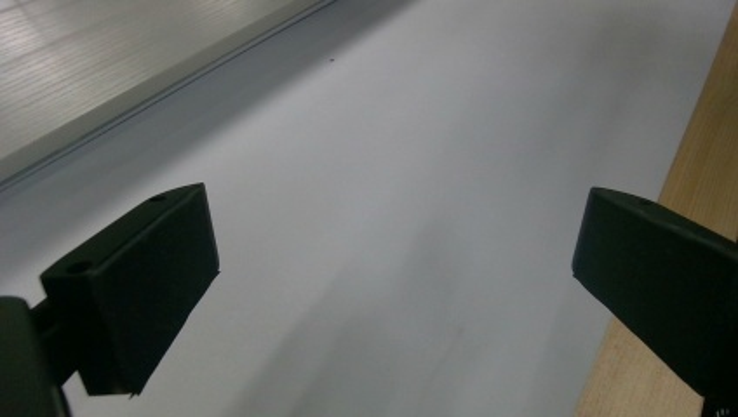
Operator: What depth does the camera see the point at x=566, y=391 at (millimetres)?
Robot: approx. 130 mm
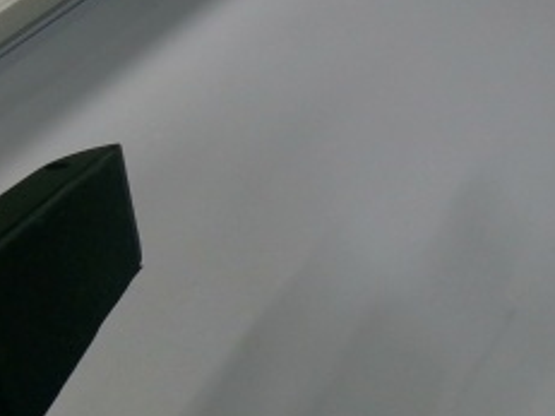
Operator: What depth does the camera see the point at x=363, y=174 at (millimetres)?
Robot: approx. 157 mm
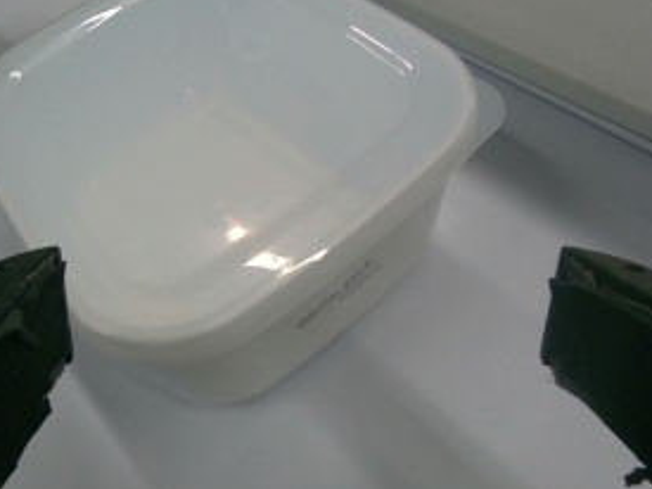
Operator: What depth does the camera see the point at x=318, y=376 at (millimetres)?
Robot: approx. 159 mm
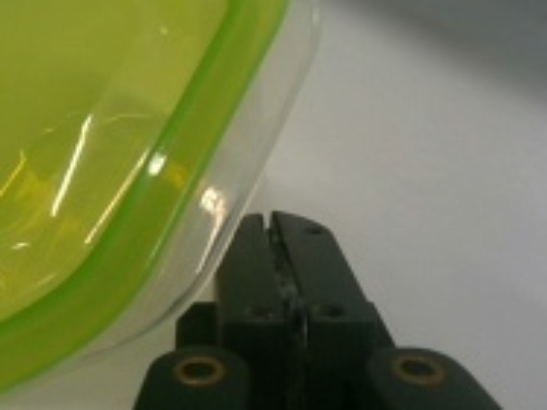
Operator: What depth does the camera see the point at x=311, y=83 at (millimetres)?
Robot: approx. 158 mm
